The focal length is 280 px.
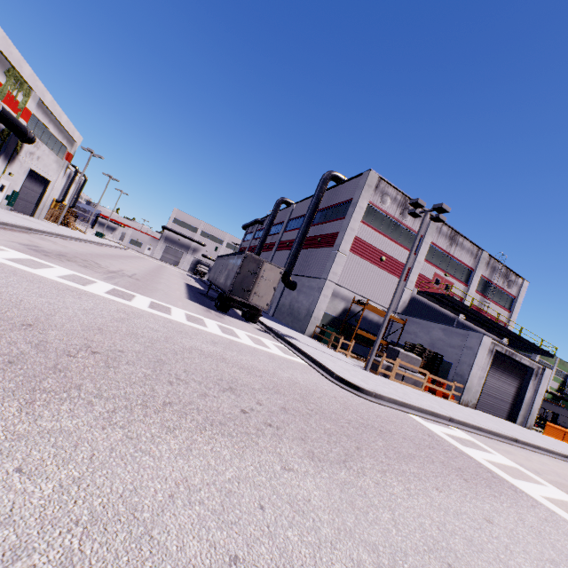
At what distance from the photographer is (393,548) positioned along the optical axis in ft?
9.77

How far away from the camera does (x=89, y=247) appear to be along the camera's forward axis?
83.8 ft

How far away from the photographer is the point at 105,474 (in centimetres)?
243

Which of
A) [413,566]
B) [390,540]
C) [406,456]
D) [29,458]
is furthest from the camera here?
[406,456]

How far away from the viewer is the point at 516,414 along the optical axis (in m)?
21.3

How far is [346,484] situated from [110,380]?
11.7ft

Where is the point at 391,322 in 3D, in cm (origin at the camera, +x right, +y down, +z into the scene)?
(991, 355, 2611)

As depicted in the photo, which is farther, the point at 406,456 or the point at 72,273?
the point at 72,273

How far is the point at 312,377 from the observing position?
970 centimetres

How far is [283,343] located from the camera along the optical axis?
14773 millimetres

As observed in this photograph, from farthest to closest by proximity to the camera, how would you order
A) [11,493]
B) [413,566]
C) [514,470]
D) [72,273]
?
[72,273]
[514,470]
[413,566]
[11,493]

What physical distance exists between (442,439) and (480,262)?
1079 inches

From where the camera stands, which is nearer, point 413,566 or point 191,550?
point 191,550

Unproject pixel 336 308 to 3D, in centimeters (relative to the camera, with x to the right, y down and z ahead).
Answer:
(447, 207, 2405)

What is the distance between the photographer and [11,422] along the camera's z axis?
101 inches

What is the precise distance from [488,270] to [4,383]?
37.4 meters

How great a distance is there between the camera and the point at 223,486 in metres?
2.86

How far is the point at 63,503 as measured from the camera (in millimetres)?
2041

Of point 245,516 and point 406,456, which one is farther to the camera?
point 406,456

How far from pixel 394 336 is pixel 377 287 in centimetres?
463

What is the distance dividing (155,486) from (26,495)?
909 millimetres

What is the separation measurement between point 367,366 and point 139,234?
7710 cm

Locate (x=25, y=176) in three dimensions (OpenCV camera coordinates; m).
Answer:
(-24.74, -10.31, 27.16)
